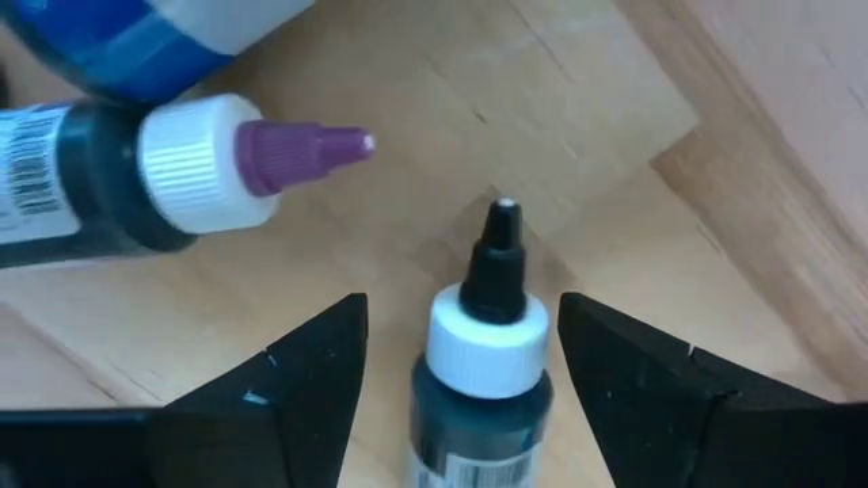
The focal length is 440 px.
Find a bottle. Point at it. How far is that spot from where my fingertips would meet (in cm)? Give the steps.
Where the fingertips would meet: at (474, 318), depth: about 10.9 cm
Bottle: at (483, 393), depth: about 9.5 cm
Forward = object depth - fingertip depth = 9.5 - 10.9 = -1.4 cm
Right of the fingertips: about 0.0 cm
Down from the fingertips: about 1.4 cm
Straight-line distance = sqrt(forward^2 + right^2 + down^2) = sqrt((-1.4)^2 + 0.0^2 + 1.4^2) = 2.0 cm
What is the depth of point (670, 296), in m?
0.115
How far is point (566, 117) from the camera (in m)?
0.099
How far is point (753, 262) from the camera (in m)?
0.109
